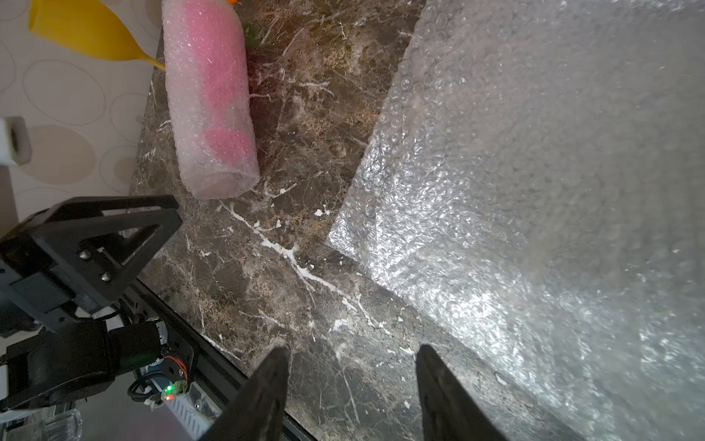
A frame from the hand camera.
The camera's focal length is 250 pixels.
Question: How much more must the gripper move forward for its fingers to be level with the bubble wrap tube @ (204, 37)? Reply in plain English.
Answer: In the pointing direction, the distance still to close between the jaws and the bubble wrap tube @ (204, 37) is 0.290 m.

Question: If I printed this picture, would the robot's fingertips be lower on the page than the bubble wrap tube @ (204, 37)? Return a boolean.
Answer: True.

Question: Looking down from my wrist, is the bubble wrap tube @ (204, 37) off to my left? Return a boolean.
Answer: true

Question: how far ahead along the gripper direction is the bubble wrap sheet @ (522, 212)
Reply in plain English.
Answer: The gripper's remaining advance to be level with the bubble wrap sheet @ (522, 212) is 0.098 m.

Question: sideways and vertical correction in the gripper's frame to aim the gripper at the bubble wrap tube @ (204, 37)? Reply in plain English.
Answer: To line the gripper up with the bubble wrap tube @ (204, 37) in its own frame, it should move 0.178 m left and 0.137 m up.

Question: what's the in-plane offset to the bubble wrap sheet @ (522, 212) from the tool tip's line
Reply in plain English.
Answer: In the plane at right angles to the fingers, the tool must move to align with the bubble wrap sheet @ (522, 212) by 0.121 m right and 0.013 m up.

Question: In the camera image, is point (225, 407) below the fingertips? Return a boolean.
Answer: True.

